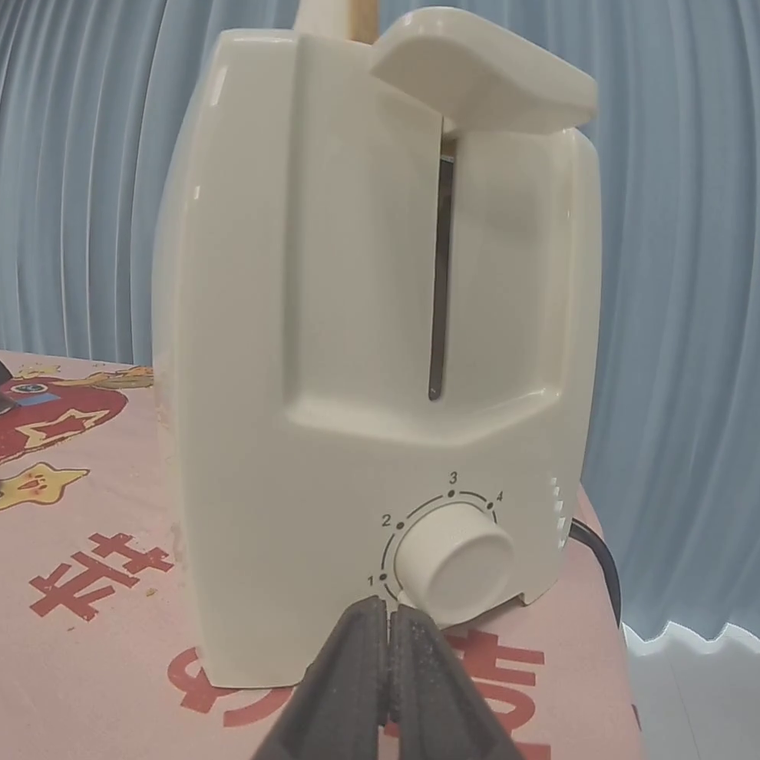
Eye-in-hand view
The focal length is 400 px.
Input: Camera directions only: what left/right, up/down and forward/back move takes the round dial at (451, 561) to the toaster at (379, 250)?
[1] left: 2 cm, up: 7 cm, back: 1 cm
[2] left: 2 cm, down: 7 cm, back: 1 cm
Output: 1
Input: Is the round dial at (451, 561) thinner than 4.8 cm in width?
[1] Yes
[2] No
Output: 1
